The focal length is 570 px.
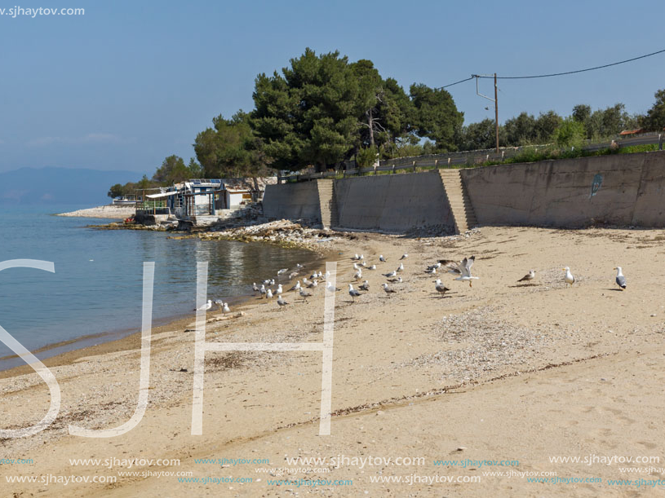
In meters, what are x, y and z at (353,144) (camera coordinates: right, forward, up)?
(2.15, 57.67, 10.58)

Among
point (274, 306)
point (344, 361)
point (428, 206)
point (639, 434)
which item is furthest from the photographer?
point (428, 206)

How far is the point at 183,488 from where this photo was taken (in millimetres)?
5631

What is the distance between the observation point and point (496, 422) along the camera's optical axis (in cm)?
612

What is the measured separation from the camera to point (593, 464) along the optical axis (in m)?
5.13

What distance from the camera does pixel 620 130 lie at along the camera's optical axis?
56019mm

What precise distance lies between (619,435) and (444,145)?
216 feet

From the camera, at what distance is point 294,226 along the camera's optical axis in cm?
4898

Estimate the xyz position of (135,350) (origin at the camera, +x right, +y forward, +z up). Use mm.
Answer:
(-4738, 13790, -2438)

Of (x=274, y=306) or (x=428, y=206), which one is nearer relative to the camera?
(x=274, y=306)

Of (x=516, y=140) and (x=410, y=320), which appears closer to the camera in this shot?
(x=410, y=320)

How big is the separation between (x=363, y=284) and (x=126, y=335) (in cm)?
715

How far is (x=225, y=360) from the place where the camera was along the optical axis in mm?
10985

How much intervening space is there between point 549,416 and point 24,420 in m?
7.55

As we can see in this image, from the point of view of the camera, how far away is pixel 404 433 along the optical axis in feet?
20.2

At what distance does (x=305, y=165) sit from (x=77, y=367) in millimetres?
46186

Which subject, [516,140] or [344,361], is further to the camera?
[516,140]

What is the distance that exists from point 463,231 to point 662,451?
2529 centimetres

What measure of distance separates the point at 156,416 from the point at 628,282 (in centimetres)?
1062

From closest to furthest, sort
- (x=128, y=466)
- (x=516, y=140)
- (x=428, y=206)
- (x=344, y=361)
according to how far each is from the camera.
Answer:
(x=128, y=466), (x=344, y=361), (x=428, y=206), (x=516, y=140)

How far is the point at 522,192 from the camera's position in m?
27.6

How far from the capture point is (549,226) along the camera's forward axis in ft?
82.8

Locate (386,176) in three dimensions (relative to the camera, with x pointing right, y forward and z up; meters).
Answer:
(3.86, 40.77, 5.20)
